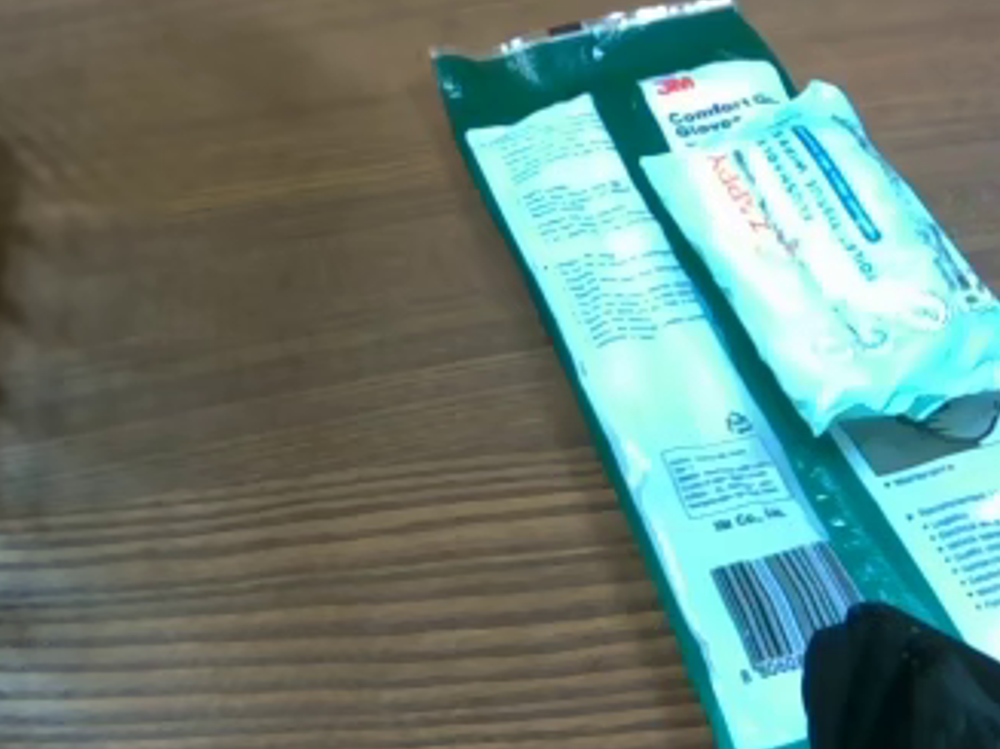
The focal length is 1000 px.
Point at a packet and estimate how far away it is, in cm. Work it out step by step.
Position in the image: (885, 331)
Edges: (738, 312), (894, 176)
Size in the image = sqrt((894 - 738)**2 + (312 - 176)**2) = 207 px
Physical size ~ 6.6 cm
Distance from the camera = focal length * physical size / size in the image = 1000 * 6.6 / 207 = 31.9 cm
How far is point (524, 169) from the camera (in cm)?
37.6
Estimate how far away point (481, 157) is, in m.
0.384
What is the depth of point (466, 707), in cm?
27.6
